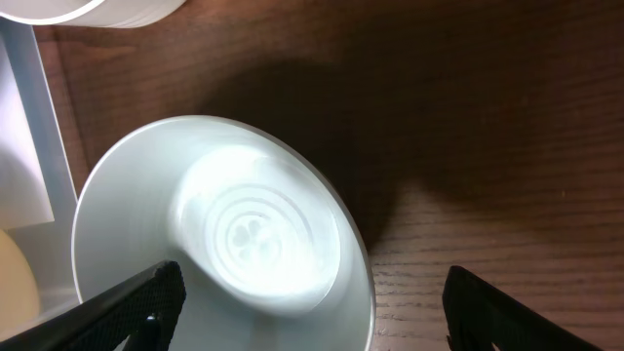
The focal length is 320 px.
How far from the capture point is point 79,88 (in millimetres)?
174

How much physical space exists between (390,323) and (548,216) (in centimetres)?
7.9

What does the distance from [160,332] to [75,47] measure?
0.544 feet

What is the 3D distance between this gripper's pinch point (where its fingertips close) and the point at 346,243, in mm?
50

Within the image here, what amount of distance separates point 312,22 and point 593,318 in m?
0.164

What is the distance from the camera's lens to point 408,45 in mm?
126

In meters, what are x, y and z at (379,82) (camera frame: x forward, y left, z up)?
(0.131, -0.029, 0.038)

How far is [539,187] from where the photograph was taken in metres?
0.121

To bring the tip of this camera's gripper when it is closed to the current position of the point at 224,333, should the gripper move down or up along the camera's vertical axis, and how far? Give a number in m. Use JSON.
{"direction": "down", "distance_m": 0.042}

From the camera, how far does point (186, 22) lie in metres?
0.151

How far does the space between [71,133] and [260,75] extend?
119 millimetres

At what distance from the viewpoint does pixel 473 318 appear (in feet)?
0.243

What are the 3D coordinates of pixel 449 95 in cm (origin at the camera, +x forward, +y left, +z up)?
(12.5, -5.6, 3.1)

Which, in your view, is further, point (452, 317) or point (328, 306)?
point (328, 306)

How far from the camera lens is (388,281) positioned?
0.142 metres

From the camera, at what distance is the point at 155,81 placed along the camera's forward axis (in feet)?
0.525

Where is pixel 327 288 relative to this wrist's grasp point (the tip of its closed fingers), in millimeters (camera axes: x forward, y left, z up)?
(53, -9, -18)

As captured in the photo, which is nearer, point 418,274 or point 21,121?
point 418,274

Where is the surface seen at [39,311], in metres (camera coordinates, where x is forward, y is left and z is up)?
(0.200, 0.172, -0.088)

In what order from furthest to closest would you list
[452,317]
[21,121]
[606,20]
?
[21,121], [606,20], [452,317]

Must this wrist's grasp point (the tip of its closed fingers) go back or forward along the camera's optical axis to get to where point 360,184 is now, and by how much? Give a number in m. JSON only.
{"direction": "forward", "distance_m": 0.044}

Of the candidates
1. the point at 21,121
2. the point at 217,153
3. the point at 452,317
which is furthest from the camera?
the point at 21,121

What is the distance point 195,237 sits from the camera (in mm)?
164

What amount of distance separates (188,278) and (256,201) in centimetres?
5.6

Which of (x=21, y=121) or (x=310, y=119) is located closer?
(x=310, y=119)

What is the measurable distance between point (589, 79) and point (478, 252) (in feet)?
0.246

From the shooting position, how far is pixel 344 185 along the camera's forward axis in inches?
5.56
